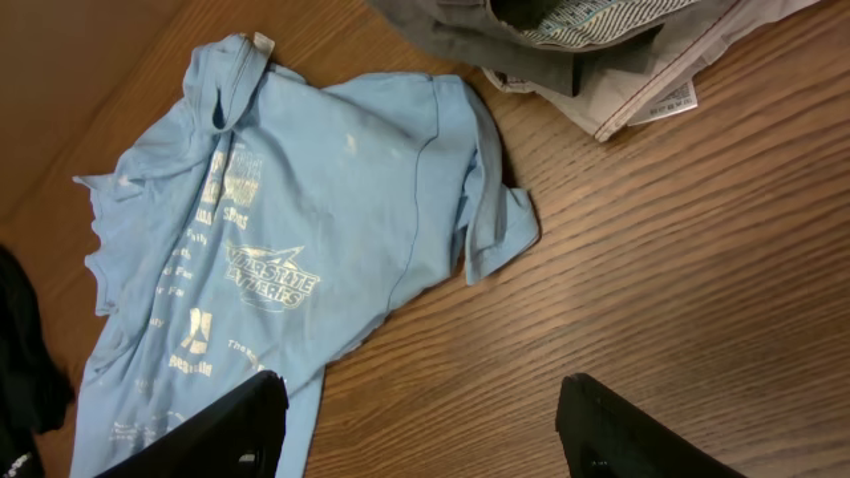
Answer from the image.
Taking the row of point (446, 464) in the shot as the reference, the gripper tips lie above it.
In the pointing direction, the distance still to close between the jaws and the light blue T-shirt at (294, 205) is 0.271m.
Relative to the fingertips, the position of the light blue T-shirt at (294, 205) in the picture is higher.
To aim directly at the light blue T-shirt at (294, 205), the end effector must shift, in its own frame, down.
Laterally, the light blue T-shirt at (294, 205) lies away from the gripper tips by 0.110m left.
